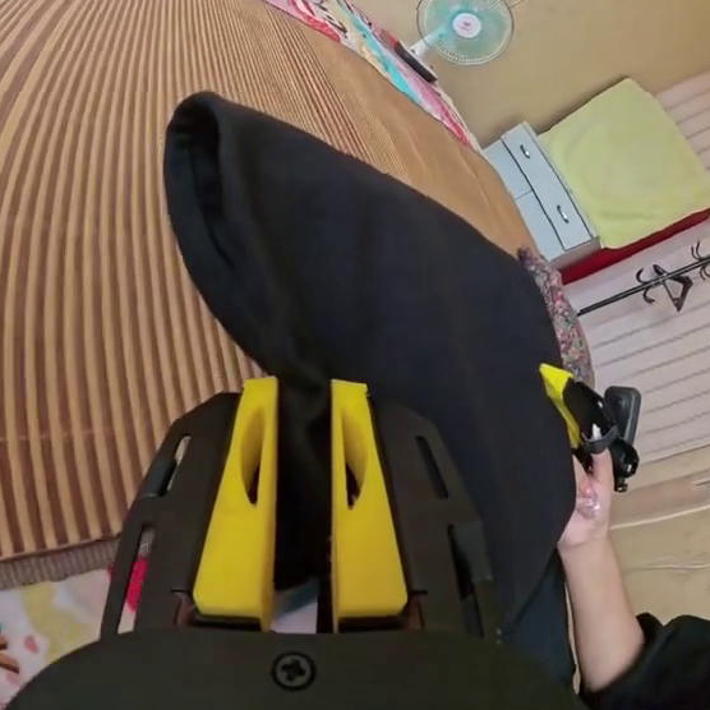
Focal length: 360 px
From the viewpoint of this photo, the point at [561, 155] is 216.7 cm away.
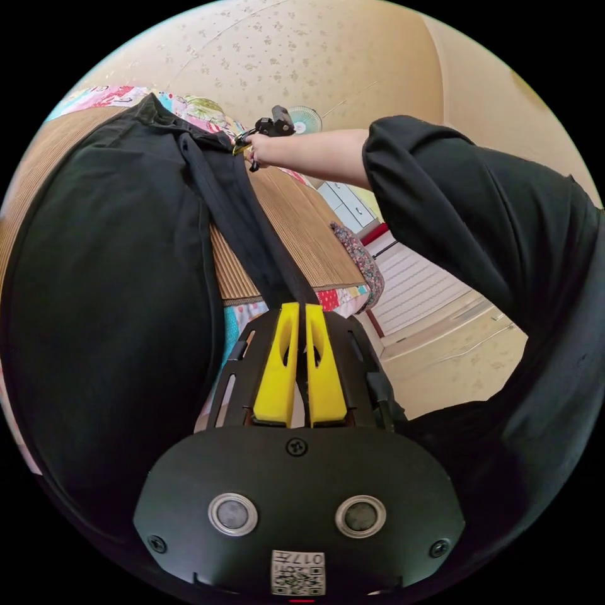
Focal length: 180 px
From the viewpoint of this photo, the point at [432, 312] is 247.1 cm away.
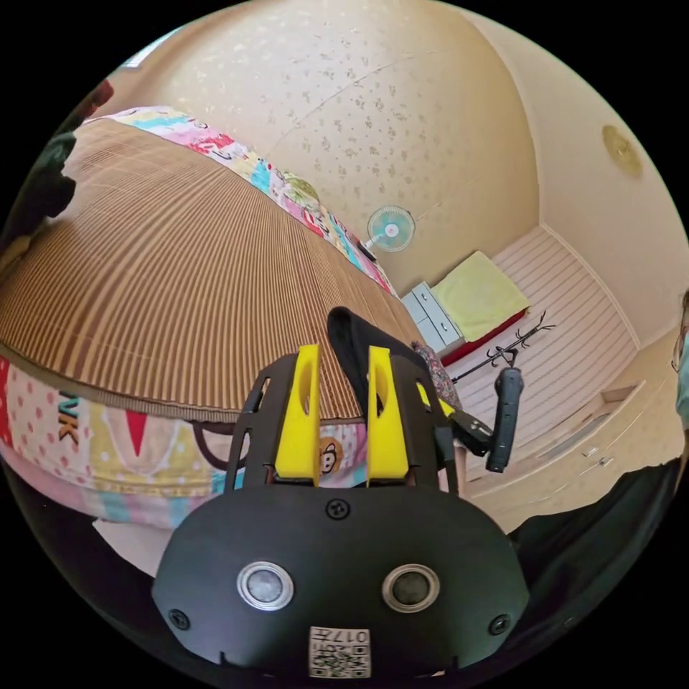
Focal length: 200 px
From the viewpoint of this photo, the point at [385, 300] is 123.5 cm away.
